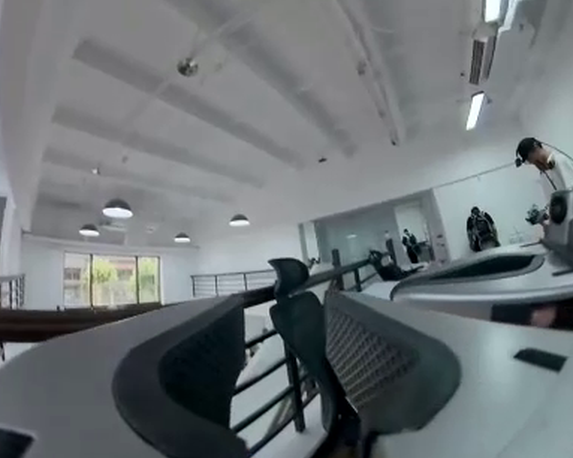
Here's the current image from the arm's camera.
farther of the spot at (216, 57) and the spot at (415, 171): spot at (415, 171)
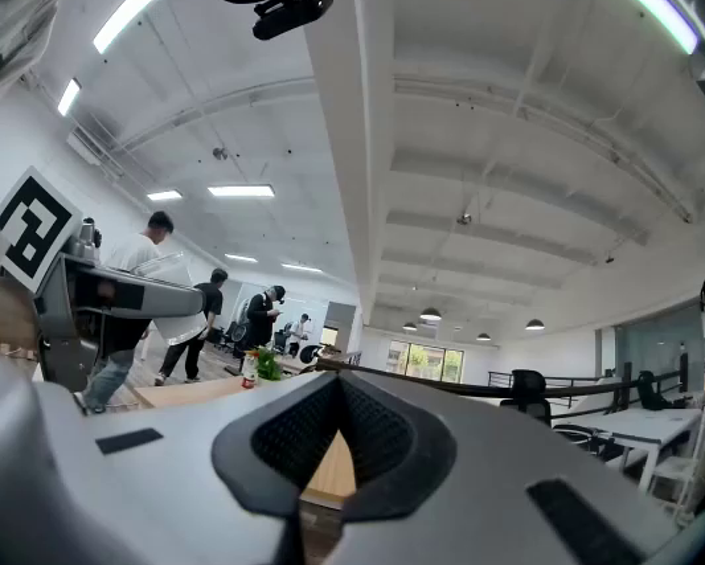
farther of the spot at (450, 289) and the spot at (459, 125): spot at (450, 289)
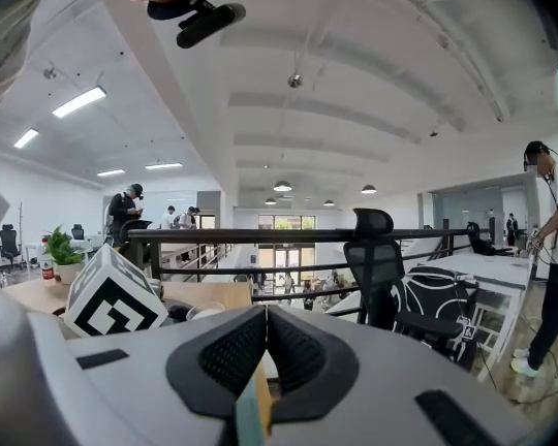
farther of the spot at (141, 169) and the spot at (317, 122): spot at (141, 169)
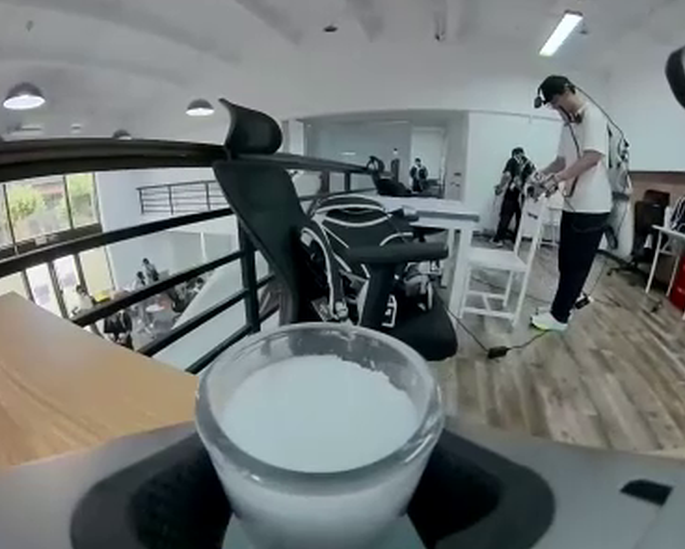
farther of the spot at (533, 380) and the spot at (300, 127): spot at (300, 127)
